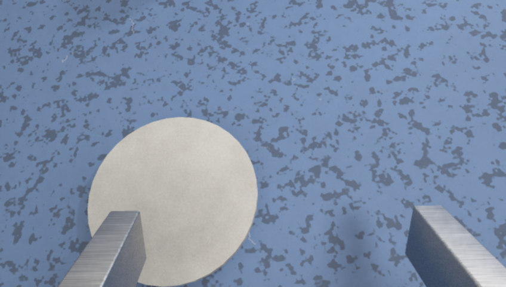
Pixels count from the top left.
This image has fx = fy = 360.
<question>From the jaws, how far left or right is the coaster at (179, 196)?
[A] right: 4.4 centimeters [B] left: 4.4 centimeters</question>
<answer>[B]</answer>
<question>You're trying to reach point (50, 282). Move left or right?
[A] right [B] left</question>
<answer>[B]</answer>
<question>vertical offset of point (338, 10) from the tool axis in the end effector's frame?
[A] up: 6.8 centimeters [B] down: 6.8 centimeters</question>
<answer>[A]</answer>
<question>How far does the hand need to go straight ahead to be even with the coaster?
[A] 2.6 centimeters [B] 3.9 centimeters [C] 5.8 centimeters</question>
<answer>[C]</answer>
<question>Are my fingertips within 10 centimeters of point (96, 85)?
[A] Yes [B] No</question>
<answer>[B]</answer>
<question>Which way should the end effector shift to line up with point (338, 10), left or right?
[A] left [B] right</question>
<answer>[B]</answer>
